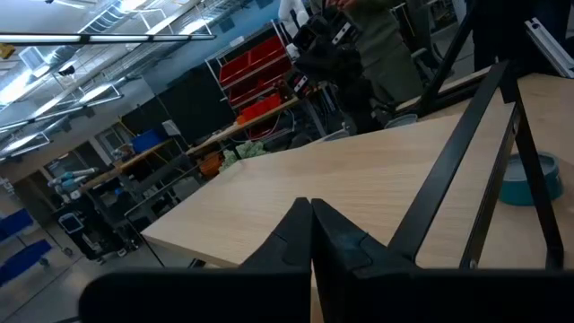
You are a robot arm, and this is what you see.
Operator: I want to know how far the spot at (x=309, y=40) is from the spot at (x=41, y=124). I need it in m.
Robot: around 4.572 meters
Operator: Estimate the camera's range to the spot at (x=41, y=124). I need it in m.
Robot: around 3.759 meters
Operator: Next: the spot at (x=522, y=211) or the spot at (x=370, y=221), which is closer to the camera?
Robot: the spot at (x=370, y=221)
